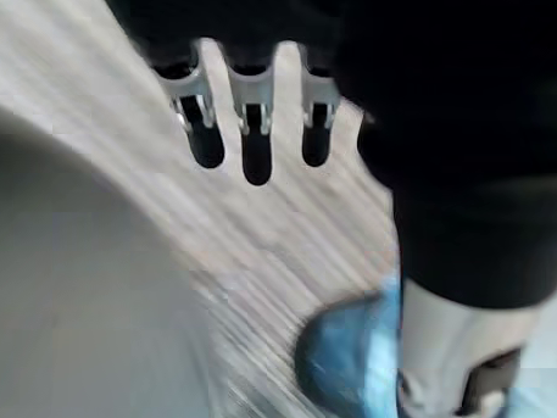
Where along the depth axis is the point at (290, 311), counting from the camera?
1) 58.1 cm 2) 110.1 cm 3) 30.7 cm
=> 1) 58.1 cm
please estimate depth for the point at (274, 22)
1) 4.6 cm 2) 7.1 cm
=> 2) 7.1 cm
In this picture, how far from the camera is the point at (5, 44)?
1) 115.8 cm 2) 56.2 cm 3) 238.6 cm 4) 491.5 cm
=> 2) 56.2 cm
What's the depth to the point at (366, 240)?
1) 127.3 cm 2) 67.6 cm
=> 2) 67.6 cm
